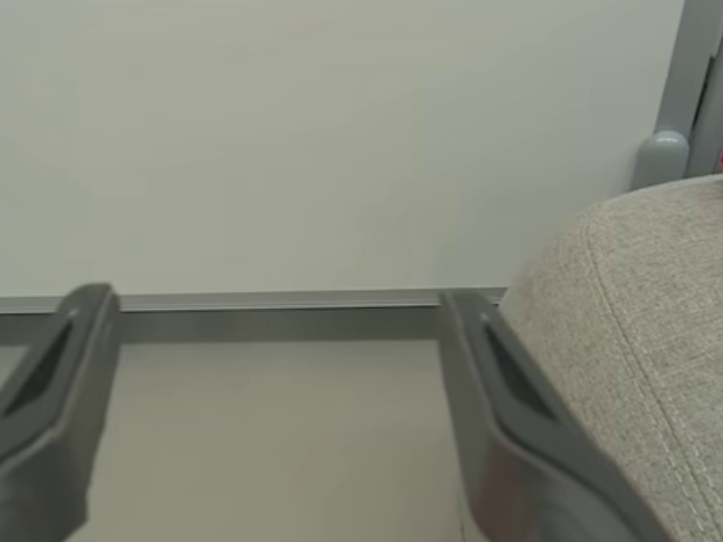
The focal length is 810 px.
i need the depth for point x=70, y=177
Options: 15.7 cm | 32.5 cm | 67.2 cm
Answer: 67.2 cm
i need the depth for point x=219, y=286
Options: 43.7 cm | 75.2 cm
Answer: 75.2 cm
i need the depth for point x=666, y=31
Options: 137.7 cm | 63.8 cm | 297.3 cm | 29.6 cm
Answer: 63.8 cm
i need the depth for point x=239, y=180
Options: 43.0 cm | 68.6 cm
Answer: 68.6 cm
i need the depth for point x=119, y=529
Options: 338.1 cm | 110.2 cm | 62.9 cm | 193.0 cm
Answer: 62.9 cm
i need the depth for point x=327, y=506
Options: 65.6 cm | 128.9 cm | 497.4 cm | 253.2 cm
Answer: 65.6 cm
